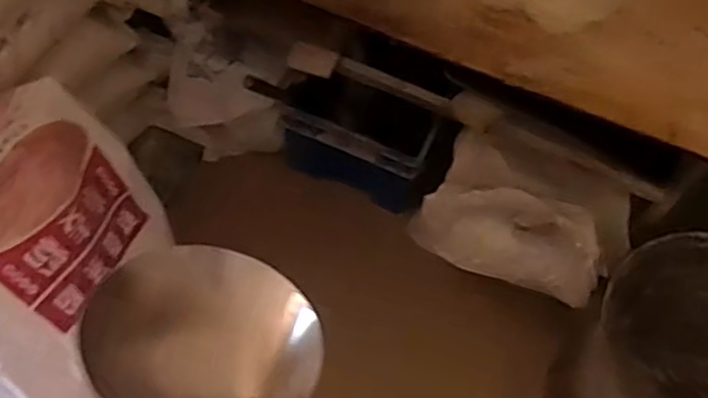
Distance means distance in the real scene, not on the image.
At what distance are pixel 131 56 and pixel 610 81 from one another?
98.7cm

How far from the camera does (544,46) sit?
1.126 metres

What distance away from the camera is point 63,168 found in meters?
1.071

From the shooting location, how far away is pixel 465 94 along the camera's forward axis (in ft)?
4.410

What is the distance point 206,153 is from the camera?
5.694 feet

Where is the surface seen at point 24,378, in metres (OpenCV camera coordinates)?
(-0.484, 0.264, 0.992)

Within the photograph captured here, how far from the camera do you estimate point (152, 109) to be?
162.9cm

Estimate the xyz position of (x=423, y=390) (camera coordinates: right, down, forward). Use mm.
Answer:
(167, 458, 1613)

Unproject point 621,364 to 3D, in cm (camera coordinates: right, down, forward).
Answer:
(47.3, 29.3, 119.0)

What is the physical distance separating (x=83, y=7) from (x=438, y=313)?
40.28 inches

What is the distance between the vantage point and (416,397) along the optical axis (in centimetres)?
161.9

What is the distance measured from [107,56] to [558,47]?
0.911m

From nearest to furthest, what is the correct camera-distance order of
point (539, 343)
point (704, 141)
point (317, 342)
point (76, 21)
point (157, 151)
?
point (317, 342) → point (704, 141) → point (76, 21) → point (539, 343) → point (157, 151)

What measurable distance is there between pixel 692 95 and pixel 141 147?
1261mm

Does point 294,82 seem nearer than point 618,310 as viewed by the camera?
No

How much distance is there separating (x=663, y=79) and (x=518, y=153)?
326mm

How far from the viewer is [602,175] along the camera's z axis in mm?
1276

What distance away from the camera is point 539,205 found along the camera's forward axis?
49.30 inches

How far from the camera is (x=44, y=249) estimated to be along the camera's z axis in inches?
39.97

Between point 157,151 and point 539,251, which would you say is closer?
point 539,251

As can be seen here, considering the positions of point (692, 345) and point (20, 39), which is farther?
point (692, 345)

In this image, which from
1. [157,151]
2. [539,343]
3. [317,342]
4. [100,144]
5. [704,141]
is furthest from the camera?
[157,151]

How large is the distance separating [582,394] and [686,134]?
0.622 m
